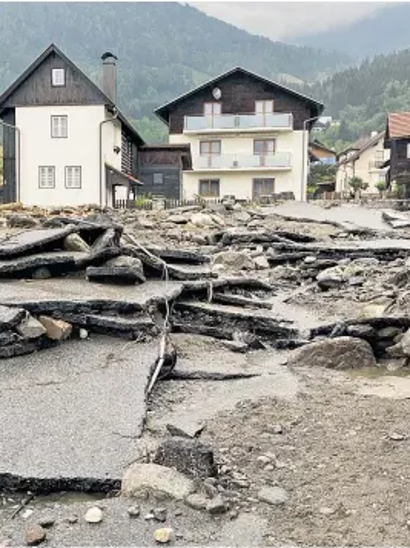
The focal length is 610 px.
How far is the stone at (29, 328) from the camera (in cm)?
509.8
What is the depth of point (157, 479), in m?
3.064
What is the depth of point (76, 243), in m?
7.617
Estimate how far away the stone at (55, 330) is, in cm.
529.3
